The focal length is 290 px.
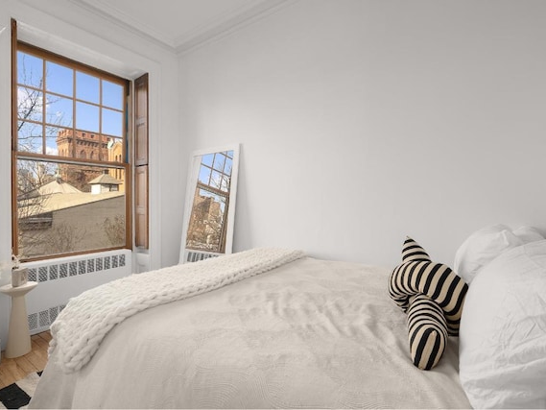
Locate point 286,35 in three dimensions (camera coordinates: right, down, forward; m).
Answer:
(0.13, -1.59, 2.74)

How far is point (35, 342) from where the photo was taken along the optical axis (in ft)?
8.17

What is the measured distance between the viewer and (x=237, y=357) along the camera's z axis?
2.86 feet

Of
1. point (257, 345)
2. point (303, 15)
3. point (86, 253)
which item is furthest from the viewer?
point (86, 253)

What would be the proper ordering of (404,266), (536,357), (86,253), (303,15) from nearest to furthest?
(536,357), (404,266), (303,15), (86,253)

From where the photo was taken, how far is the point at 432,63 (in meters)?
2.00

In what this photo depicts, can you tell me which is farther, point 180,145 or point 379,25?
point 180,145

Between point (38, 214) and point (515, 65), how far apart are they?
3887 mm

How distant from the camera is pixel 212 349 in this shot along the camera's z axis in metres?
0.92

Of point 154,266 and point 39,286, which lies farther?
point 154,266

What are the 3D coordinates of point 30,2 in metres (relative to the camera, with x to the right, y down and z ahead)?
(-2.00, -1.67, 2.51)

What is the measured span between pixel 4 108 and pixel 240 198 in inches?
78.4

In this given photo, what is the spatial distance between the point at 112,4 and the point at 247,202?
2.25 metres

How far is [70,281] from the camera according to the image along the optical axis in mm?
2839

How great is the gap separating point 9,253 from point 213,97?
7.51ft

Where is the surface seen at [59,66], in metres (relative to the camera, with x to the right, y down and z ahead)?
(-2.06, -1.34, 2.94)

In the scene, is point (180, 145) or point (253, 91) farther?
point (180, 145)

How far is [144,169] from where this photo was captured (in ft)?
11.1

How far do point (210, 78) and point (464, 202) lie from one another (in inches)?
110

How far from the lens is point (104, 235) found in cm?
327

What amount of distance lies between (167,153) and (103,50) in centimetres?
115

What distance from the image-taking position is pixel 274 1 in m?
2.71

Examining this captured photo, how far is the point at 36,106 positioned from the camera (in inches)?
109
